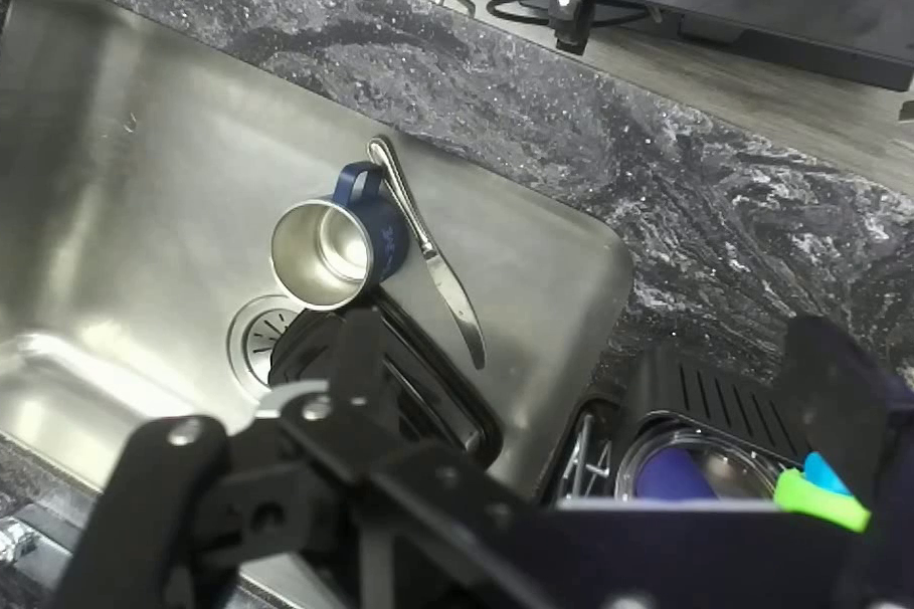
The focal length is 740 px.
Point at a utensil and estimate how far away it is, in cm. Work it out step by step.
Position in the image: (382, 153)
Endpoints: (374, 136), (484, 357)
Span in pixels = sqrt((484 - 374)^2 + (357 - 136)^2) = 247 px
Physical span: about 22.0 cm
Distance from the camera = focal length * physical span / span in pixels = 740 * 22.0 / 247 = 65.9 cm
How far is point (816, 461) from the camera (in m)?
0.283
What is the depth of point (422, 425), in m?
0.646
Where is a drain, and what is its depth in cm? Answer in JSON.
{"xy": [261, 321], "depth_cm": 72.1}
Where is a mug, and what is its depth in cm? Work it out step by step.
Position in the image: (342, 240)
Endpoints: (277, 279), (393, 204)
Span in pixels = sqrt((393 - 277)^2 + (279 - 204)^2) = 138 px
Physical span: about 11.8 cm
Distance from the camera = focal length * physical span / span in pixels = 740 * 11.8 / 138 = 63.3 cm
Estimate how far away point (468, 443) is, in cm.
64.5
